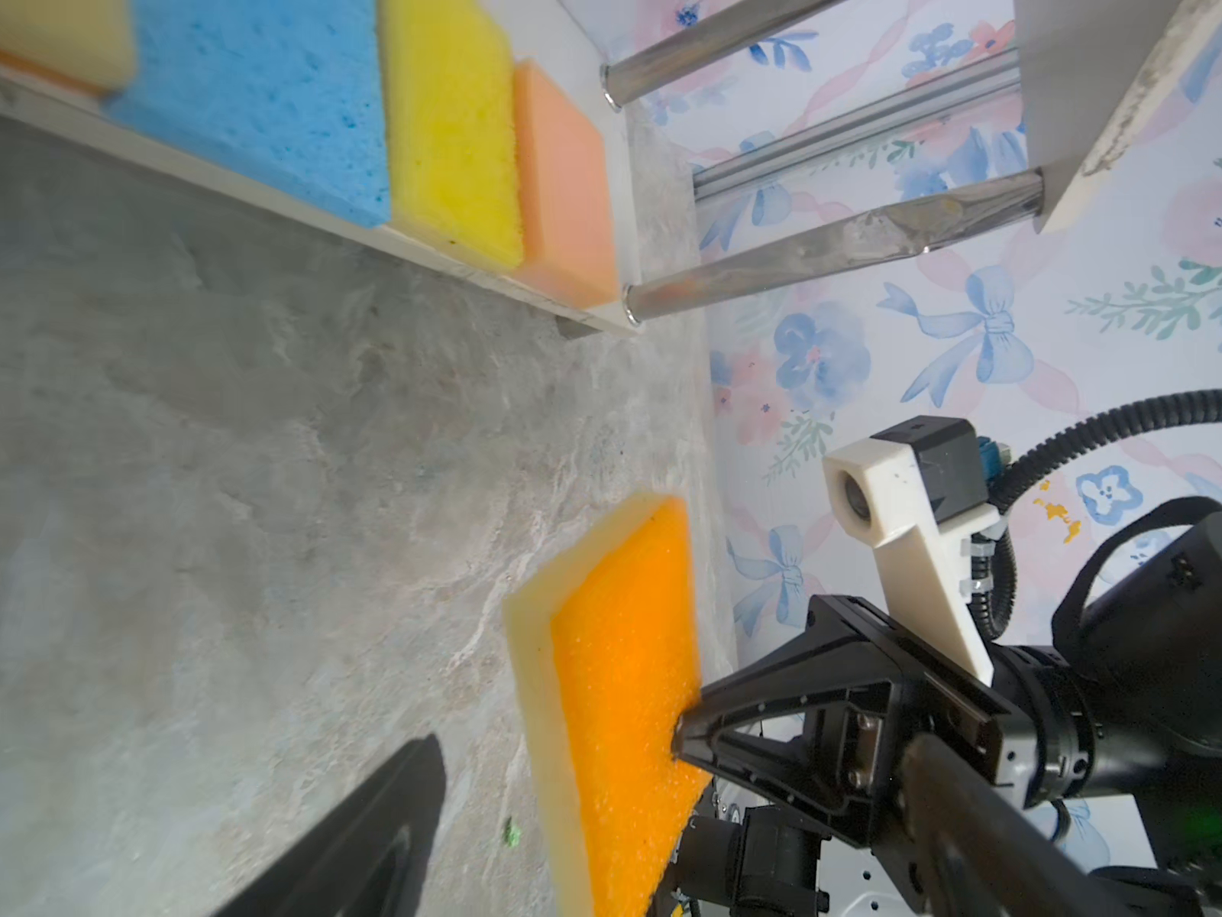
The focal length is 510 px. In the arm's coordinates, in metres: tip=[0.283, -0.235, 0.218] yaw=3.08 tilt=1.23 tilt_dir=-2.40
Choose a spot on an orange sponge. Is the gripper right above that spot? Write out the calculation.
Orange sponge: pixel (570, 269)
Spot straight below the gripper: (148, 704)
Offset right in the picture ≈ 0.097 m
Offset up in the picture ≈ 0.199 m
Picture right, in the arm's axes = (cos(yaw), sin(yaw)) = (cos(3.08), sin(3.08)) = (-0.998, 0.062)
Picture up, in the arm's axes = (-sin(yaw), cos(yaw)) = (-0.062, -0.998)
Move = offset right × picture right + offset up × picture up = 0.097 × (-0.998, 0.062) + 0.199 × (-0.062, -0.998) = (-0.109, -0.193) m
Goal = tip + move = (0.283, -0.235) + (-0.109, -0.193) = (0.174, -0.428) m
Length of the move = √((-0.109)² + (-0.193)²) = 0.222 m
Lined up (within 0.02 m)? 0.222 ≥ 0.02, so no
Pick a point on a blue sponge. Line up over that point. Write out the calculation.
Blue sponge: pixel (259, 87)
Spot straight below the gripper: (148, 704)
Offset right in the picture ≈ -0.040 m (measured parallel to the ground, though from here the point appears right of the landing spot)
Offset up in the picture ≈ 0.178 m
Picture right, in the arm's axes = (cos(yaw), sin(yaw)) = (cos(3.08), sin(3.08)) = (-0.998, 0.062)
Picture up, in the arm's axes = (-sin(yaw), cos(yaw)) = (-0.062, -0.998)
Move = offset right × picture right + offset up × picture up = -0.040 × (-0.998, 0.062) + 0.178 × (-0.062, -0.998) = (0.029, -0.180) m
Goal = tip + move = (0.283, -0.235) + (0.029, -0.180) = (0.312, -0.415) m
Length of the move = √(0.029² + (-0.180)²) = 0.182 m
Already lined up (within 0.02 m)? 0.182 ≥ 0.02, so no
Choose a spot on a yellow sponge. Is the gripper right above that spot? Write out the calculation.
Yellow sponge: pixel (447, 52)
Spot straight below the gripper: (148, 704)
Offset right in the picture ≈ 0.014 m
Offset up in the picture ≈ 0.253 m
Picture right, in the arm's axes = (cos(yaw), sin(yaw)) = (cos(3.08), sin(3.08)) = (-0.998, 0.062)
Picture up, in the arm's axes = (-sin(yaw), cos(yaw)) = (-0.062, -0.998)
Move = offset right × picture right + offset up × picture up = 0.014 × (-0.998, 0.062) + 0.253 × (-0.062, -0.998) = (-0.030, -0.252) m
Goal = tip + move = (0.283, -0.235) + (-0.030, -0.252) = (0.253, -0.487) m
Length of the move = √((-0.030)² + (-0.252)²) = 0.254 m
Lined up (within 0.02 m)? 0.254 ≥ 0.02, so no
